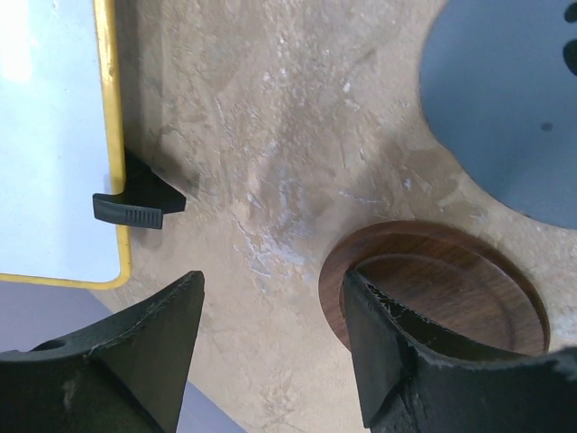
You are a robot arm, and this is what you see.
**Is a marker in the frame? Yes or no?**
No

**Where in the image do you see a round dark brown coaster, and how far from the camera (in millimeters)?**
column 451, row 290, 127 millimetres

